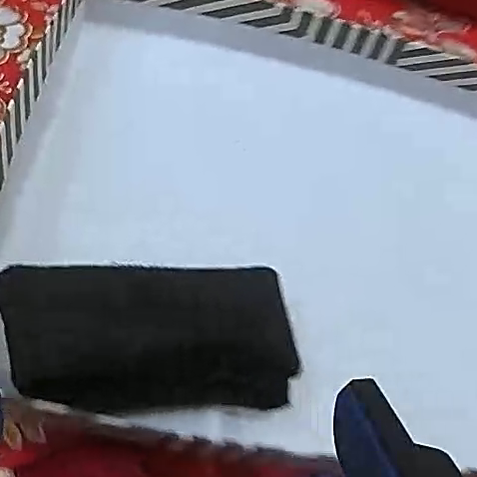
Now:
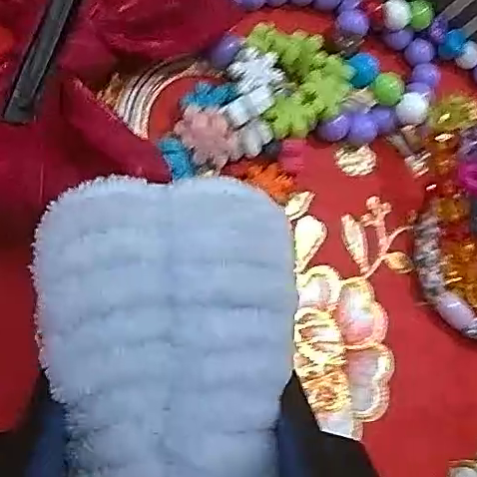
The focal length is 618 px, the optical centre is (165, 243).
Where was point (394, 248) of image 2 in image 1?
out of view
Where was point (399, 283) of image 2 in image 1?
out of view
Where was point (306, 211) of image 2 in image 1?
out of view
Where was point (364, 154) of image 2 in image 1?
out of view
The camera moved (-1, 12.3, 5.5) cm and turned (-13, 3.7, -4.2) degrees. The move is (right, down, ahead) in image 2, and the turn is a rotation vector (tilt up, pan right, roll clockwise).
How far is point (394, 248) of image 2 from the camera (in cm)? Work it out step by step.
Match in image 1: out of view, so can't triangulate
Depth by eye ≈ 16.5 cm
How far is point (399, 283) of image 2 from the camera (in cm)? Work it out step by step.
Match in image 1: out of view, so can't triangulate
Depth by eye ≈ 16.2 cm
